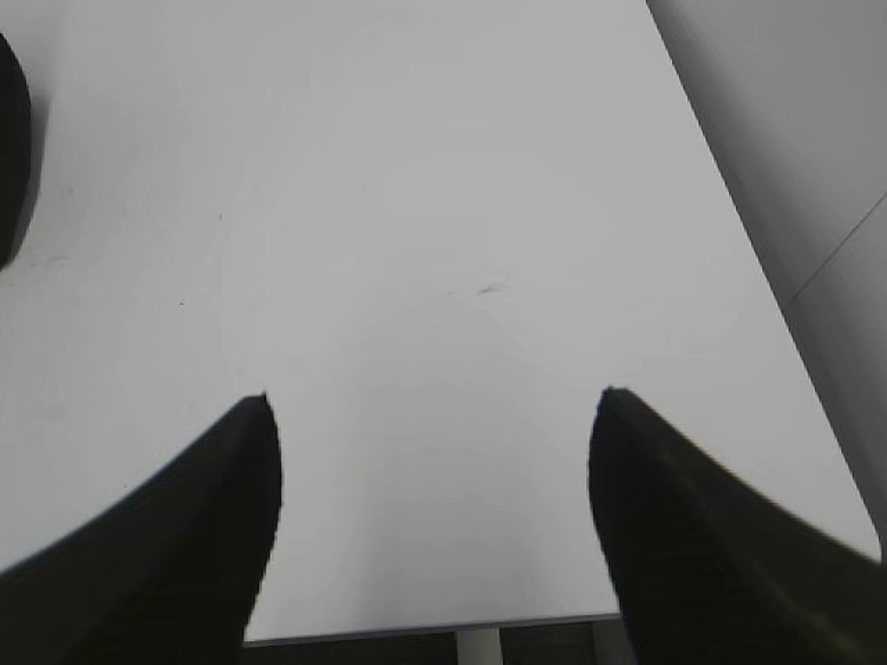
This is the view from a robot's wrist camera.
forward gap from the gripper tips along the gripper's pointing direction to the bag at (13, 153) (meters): 0.294
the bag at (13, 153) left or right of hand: left
